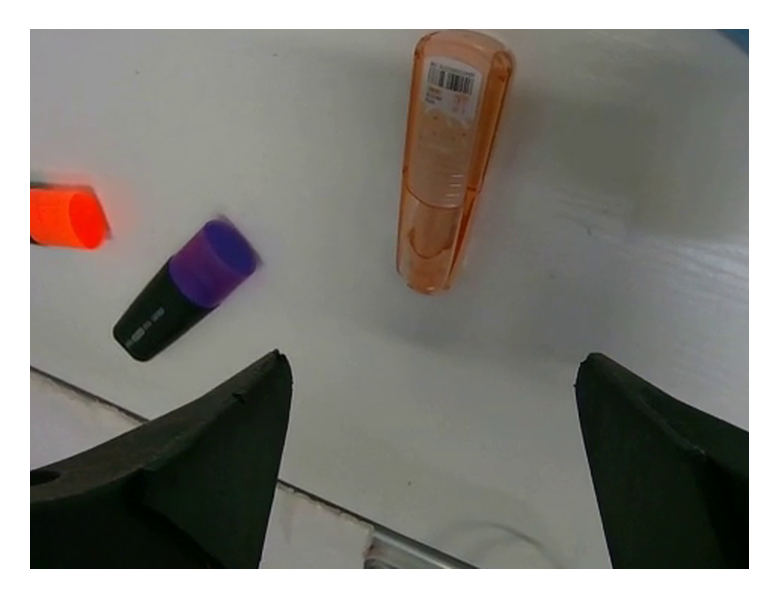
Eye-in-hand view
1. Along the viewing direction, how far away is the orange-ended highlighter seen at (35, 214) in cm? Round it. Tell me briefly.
That's 25 centimetres.
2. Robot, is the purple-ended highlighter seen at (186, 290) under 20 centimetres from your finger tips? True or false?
true
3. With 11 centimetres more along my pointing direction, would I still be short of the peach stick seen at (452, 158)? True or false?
false
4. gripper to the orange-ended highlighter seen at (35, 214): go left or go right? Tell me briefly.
That's left.
